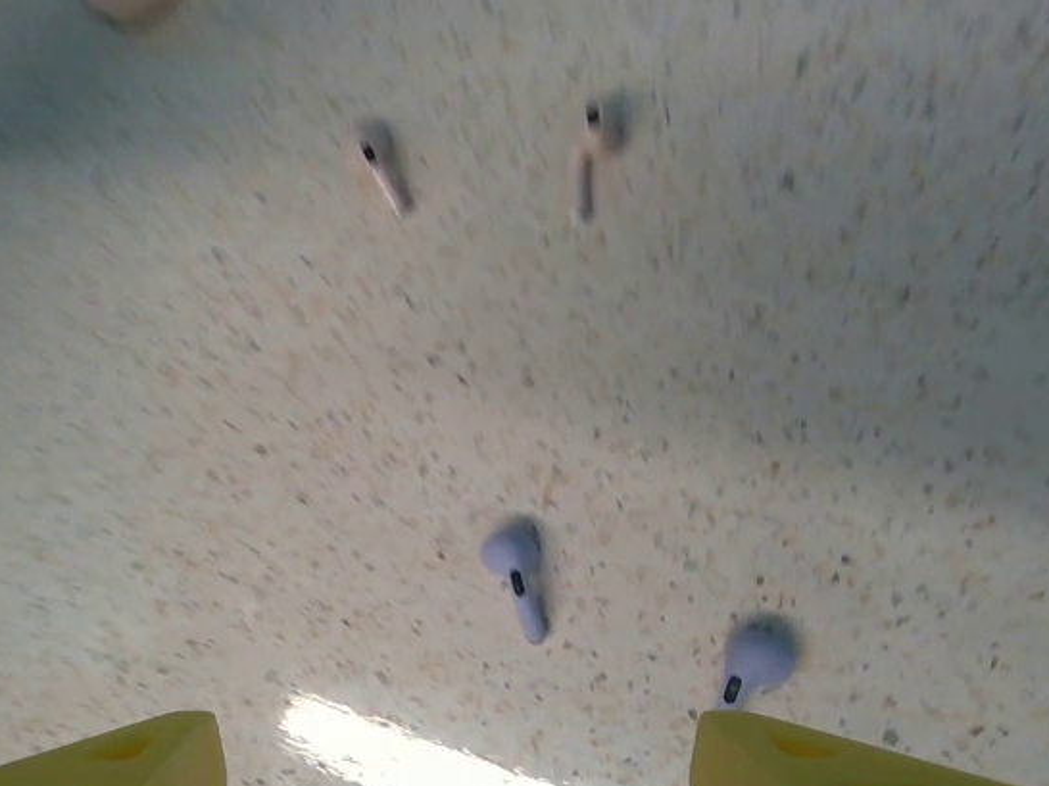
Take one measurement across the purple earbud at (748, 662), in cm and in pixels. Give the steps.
Real size ≈ 1.7 cm
Edges: (724, 659), (794, 670)
Apparent size = sqrt((794 - 724)^2 + (670 - 659)^2) = 71 px
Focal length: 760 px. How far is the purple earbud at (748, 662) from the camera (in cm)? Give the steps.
Distance from the camera = focal length * real size / apparent size = 760 * 1.7 / 71 = 18.2 cm
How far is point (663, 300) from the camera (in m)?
0.210
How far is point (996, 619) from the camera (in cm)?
17.5
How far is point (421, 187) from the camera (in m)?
0.242
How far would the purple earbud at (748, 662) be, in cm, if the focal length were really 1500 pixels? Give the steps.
Distance from the camera = focal length * real size / apparent size = 1500 * 1.7 / 71 = 35.9 cm
